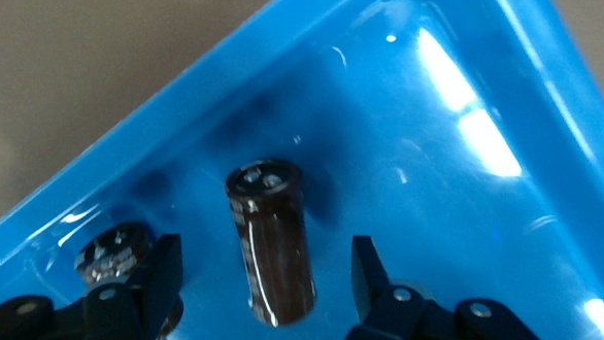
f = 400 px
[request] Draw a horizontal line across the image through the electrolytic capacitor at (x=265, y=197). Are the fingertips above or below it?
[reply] In the image, the fingertips are below the electrolytic capacitor at (x=265, y=197).
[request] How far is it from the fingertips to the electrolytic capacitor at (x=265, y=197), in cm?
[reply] That's about 4.3 centimetres.
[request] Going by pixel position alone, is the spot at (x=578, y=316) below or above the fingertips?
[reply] The spot at (x=578, y=316) appears below the fingertips in the picture.
